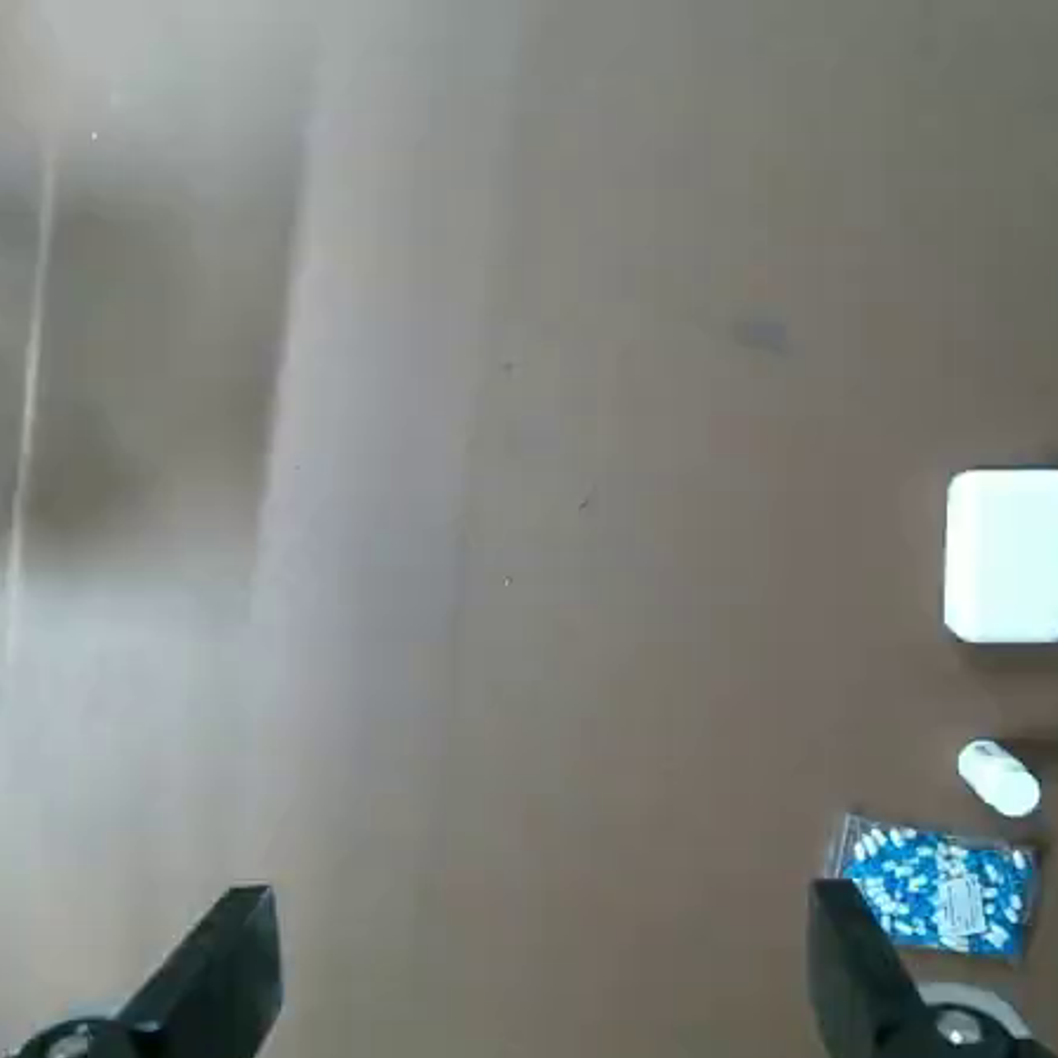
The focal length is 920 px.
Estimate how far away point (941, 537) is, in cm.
59.6
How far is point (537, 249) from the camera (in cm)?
57.7
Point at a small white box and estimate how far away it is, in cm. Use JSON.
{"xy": [1014, 537], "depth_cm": 56.2}
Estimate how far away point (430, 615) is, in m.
0.612
